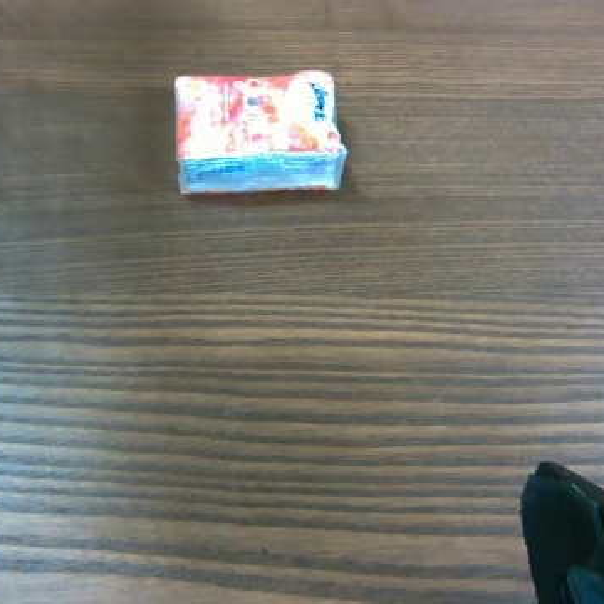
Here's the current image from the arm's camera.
From the end effector fingertips to the colourful snack packet it is 18 cm.
